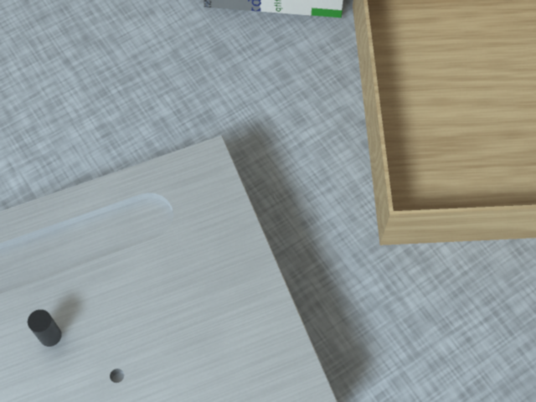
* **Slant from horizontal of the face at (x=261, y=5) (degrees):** 74°
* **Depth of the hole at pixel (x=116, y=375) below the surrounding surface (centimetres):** 0.8 cm
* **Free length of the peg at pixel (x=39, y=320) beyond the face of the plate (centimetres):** 2.2 cm
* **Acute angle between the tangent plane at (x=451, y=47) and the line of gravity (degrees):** 90°
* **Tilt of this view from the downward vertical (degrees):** 25°
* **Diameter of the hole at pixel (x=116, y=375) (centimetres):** 0.6 cm
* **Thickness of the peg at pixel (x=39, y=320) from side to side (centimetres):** 1.0 cm
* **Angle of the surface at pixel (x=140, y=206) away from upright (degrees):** 90°
